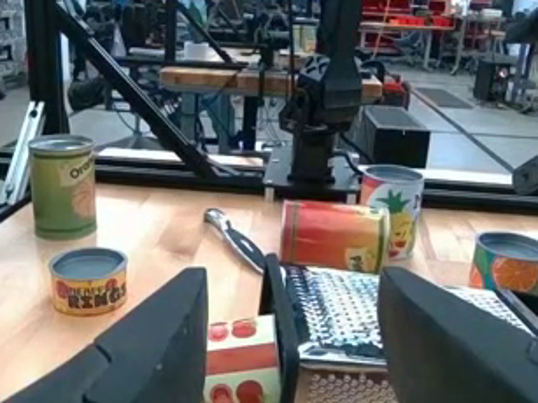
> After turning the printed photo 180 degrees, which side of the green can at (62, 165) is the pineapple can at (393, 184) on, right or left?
Left.
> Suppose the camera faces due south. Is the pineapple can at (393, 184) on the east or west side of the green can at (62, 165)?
West.
